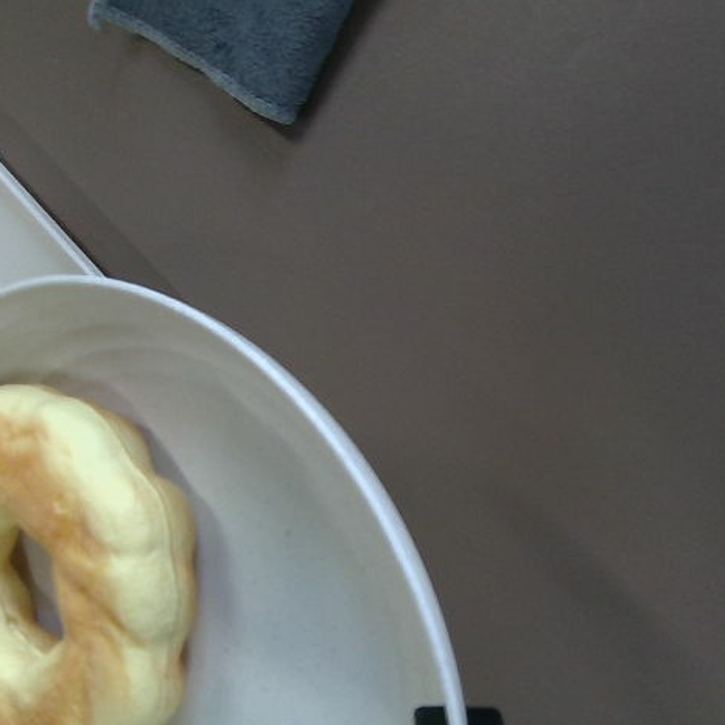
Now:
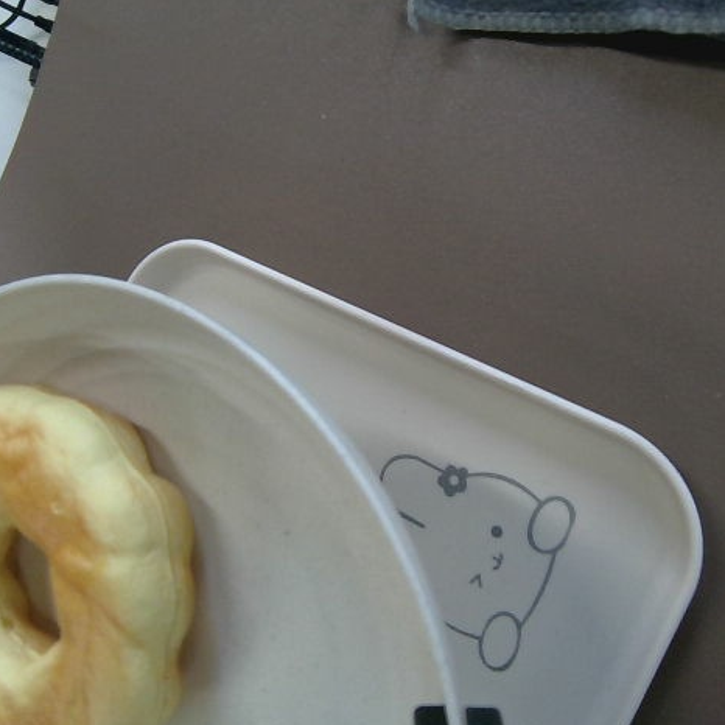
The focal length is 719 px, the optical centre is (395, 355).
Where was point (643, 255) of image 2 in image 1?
[205, 235]
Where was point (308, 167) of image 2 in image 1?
[42, 95]
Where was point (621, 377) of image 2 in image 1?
hidden
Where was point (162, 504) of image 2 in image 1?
moved
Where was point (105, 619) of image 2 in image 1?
moved
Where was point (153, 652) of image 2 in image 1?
moved
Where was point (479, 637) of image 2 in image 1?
hidden
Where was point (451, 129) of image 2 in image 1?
[124, 104]
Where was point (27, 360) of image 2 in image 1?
moved
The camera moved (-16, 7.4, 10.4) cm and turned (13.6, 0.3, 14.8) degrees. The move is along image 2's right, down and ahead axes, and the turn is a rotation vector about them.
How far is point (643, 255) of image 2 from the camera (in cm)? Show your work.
Same point in image 1: (205, 235)
Lens distortion: small
Corrected for the turn = (205, 235) rotated by (-13.6, -0.3, -14.8) degrees = (199, 458)
Shift in x = 199 - 643 = -444 px
Pixels from centre = 199 - 395 = -196 px
Depth = (focal length * move right - pixels from centre * move ahead) / shift = (719 * (-16) - (-196) * 10.4) / (-444) = (-11504 - (-2038.4)) / (-444) = -9465.6 / (-444) = 21.3 cm
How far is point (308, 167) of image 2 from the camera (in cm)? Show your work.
Same point in image 1: (42, 95)
Lens distortion: small
Corrected for the turn = (42, 95) rotated by (-13.6, -0.3, -14.8) degrees = (20, 367)
Shift in x = 20 - 308 = -288 px
Pixels from centre = 20 - 395 = -375 px
Depth = (focal length * move right - pixels from centre * move ahead) / shift = (719 * (-16) - (-375) * 10.4) / (-288) = (-11504 - (-3900)) / (-288) = -7604 / (-288) = 26.4 cm
